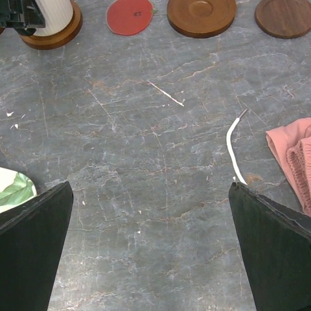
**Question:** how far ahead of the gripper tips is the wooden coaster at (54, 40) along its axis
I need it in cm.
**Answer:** 34.1 cm

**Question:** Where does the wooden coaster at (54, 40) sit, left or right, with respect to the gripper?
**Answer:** Left

